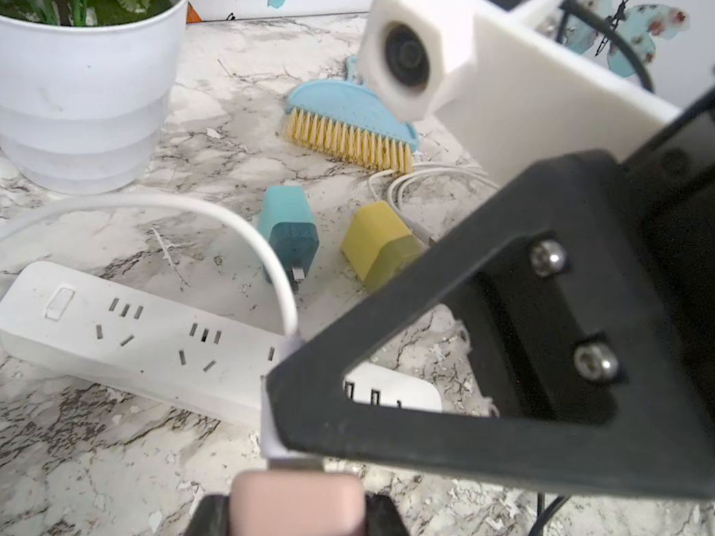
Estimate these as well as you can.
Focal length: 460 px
### The spot at [170, 424] or the spot at [454, 450], farther from camera? Tell me briefly.
That's the spot at [170, 424].

### What's the distance from my viewpoint to the white power strip seen at [133, 341] in cm? Tell me briefly.
Roughly 21 cm.

### What's the length of the vector from the white power strip seen at [133, 341] to the spot at [571, 405] in cm? Tell me briefly.
~19 cm

### Please verify whether the lens is less than 4.7 cm from the spot at [598, 201].
no

### If you stretched a string from the spot at [598, 201] straight to the spot at [254, 307], how long would it be in cm? Tell me briefly.
roughly 21 cm

### how far behind the spot at [254, 307], depth-wise, is the spot at [410, 185] in cm? Tell me briefly.
My estimate is 12 cm.

### From the spot at [410, 185], how far is the spot at [454, 450] in cm? Tell me briefly.
Approximately 33 cm.

### Looking at this photo, what's the depth of the spot at [661, 244] in cm? Tell me briefly.
It's 9 cm away.

